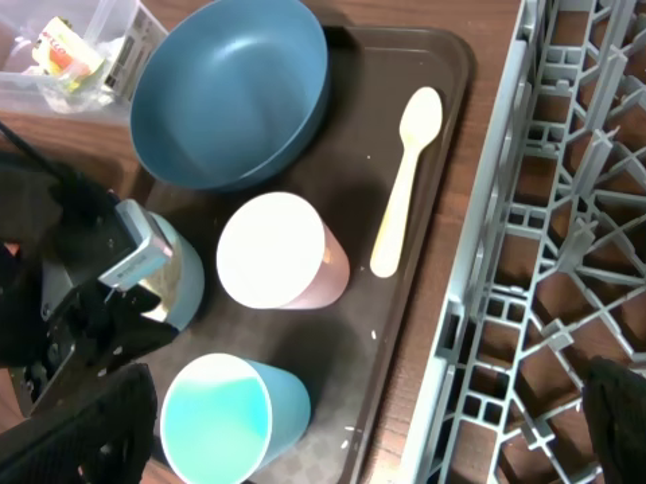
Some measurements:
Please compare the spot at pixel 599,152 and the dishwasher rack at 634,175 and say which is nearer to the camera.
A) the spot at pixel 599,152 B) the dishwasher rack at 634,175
A
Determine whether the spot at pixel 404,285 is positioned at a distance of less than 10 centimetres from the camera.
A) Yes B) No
B
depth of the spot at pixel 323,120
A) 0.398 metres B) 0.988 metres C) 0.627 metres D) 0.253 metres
A
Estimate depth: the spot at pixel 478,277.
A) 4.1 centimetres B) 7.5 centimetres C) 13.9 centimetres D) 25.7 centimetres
D
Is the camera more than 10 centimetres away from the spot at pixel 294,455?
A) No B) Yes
B
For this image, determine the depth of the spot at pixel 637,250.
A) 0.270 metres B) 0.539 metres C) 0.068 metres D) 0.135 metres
A
